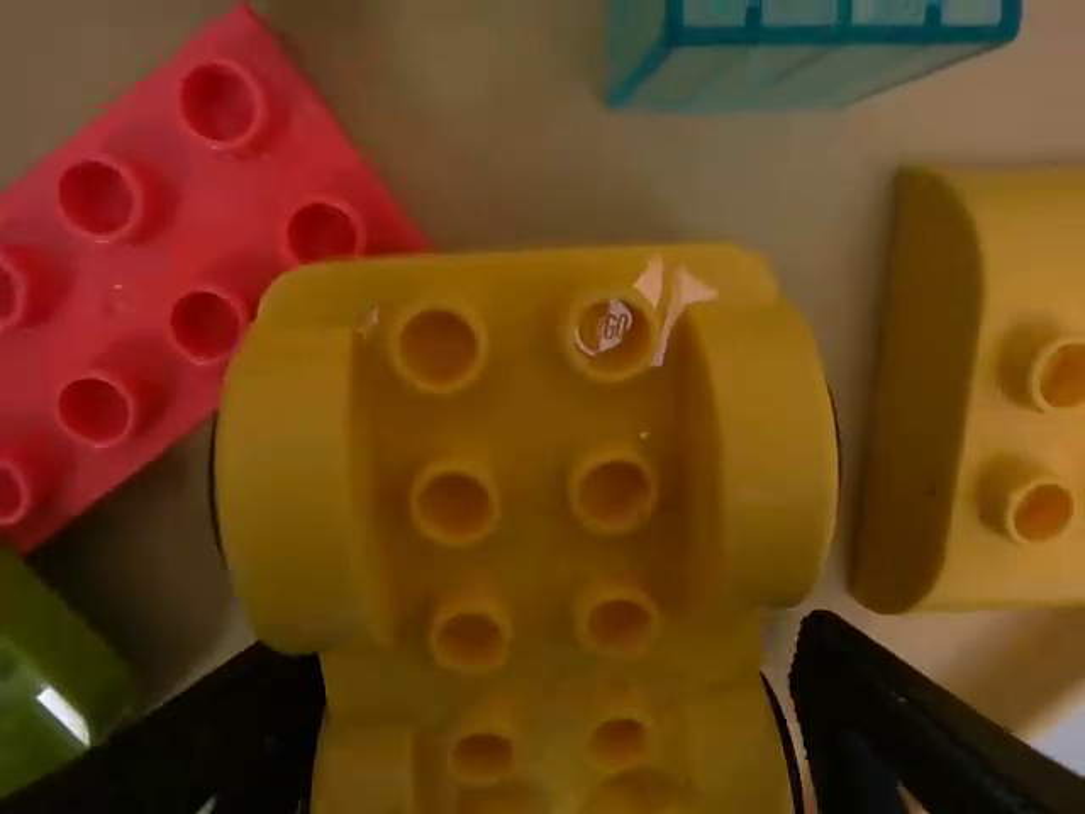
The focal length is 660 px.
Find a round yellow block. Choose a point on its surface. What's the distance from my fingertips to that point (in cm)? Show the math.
Where the fingertips would meet: at (560, 653), depth: about 9.5 cm
Round yellow block: at (1001, 306), depth: about 7.5 cm
Forward = object depth - fingertip depth = 7.5 - 9.5 = -2.0 cm
Right of the fingertips: about 5.0 cm
Down from the fingertips: about -4.7 cm
Straight-line distance = sqrt(forward^2 + right^2 + down^2) = sqrt((-2.0)^2 + 5.0^2 + (-4.7)^2) = 7.1 cm
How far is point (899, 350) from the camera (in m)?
0.09
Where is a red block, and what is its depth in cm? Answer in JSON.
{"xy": [178, 262], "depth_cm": 7.3}
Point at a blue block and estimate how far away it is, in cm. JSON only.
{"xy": [814, 51], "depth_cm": 6.1}
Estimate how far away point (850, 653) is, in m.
0.08
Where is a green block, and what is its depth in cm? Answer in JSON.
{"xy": [51, 680], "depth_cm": 7.4}
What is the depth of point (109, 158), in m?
0.07
